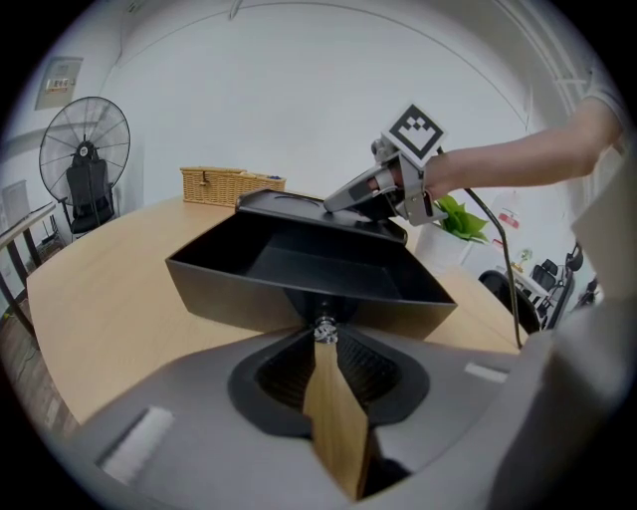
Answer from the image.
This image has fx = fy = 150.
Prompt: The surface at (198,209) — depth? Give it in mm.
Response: 316

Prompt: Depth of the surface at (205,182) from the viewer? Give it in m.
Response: 0.32

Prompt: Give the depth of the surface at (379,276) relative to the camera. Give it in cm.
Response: 22

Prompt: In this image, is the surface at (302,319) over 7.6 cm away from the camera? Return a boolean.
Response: true

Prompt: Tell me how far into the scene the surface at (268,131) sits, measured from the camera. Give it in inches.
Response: 27

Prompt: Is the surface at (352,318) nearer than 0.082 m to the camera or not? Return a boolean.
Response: false

